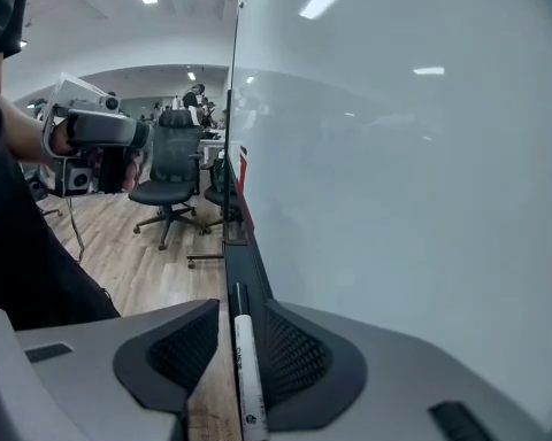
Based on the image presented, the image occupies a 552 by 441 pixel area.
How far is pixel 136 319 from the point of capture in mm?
59

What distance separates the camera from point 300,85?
0.133m

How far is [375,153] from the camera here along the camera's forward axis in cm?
7.4

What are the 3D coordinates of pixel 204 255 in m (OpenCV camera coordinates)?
(-0.531, 0.268, 1.216)

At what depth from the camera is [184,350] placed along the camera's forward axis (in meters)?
0.068

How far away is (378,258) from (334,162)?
0.200 feet

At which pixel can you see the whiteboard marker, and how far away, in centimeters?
(246, 372), 12.4 centimeters

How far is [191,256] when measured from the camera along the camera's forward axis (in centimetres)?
119.3

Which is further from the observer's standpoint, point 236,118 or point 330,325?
point 236,118

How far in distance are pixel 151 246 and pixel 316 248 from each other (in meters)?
1.602

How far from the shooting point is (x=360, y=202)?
0.280 ft

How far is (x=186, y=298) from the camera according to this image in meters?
0.979

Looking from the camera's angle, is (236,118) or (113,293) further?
(113,293)

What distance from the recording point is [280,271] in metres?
0.185

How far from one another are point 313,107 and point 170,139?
1.860m

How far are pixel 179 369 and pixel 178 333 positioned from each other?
0.023 meters

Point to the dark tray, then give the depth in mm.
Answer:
(240, 260), 246 mm

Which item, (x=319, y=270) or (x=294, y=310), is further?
(x=319, y=270)

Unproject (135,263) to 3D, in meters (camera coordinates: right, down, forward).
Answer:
(-1.097, 0.355, 1.083)
